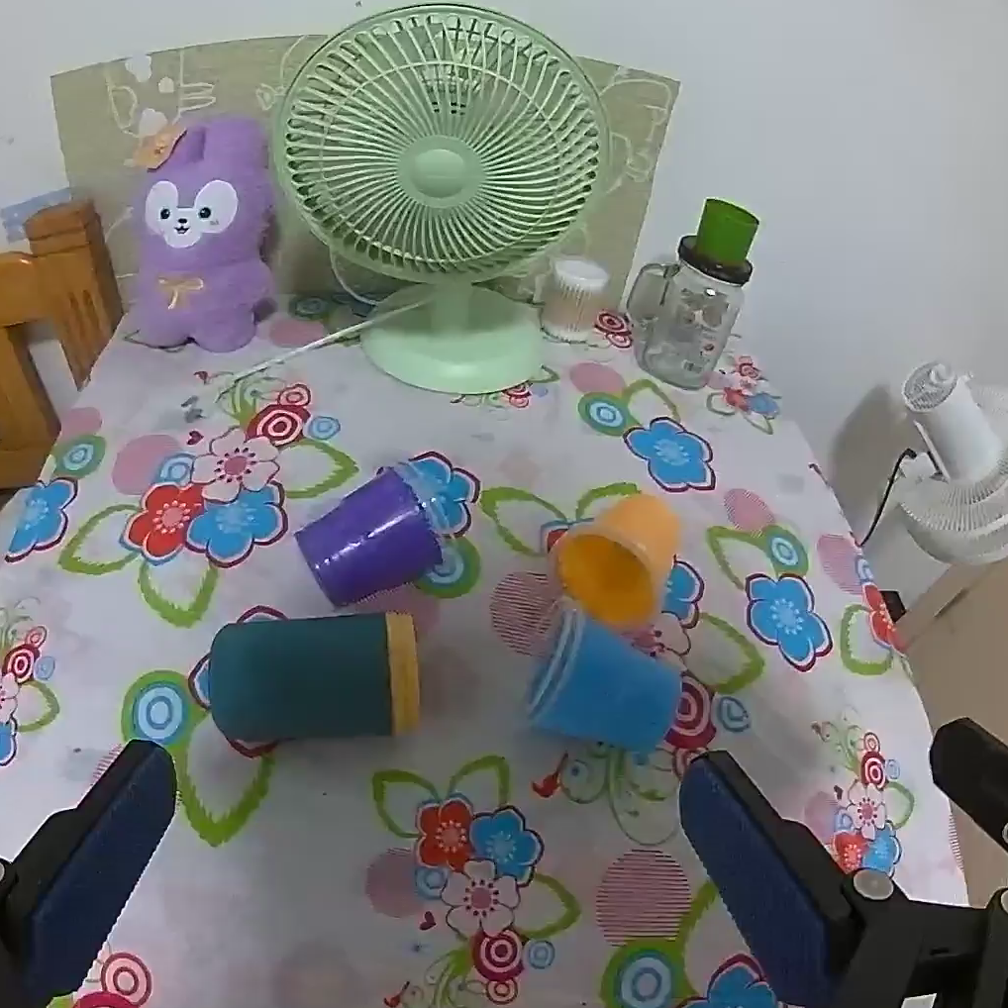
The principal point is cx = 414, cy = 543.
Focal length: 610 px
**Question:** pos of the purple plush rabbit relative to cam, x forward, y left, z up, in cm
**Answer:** (43.8, 18.9, 31.9)

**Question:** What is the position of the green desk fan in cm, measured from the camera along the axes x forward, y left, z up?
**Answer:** (29.6, -0.8, 25.8)

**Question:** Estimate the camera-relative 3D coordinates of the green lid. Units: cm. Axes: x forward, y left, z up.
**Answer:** (41.9, -26.4, 29.3)

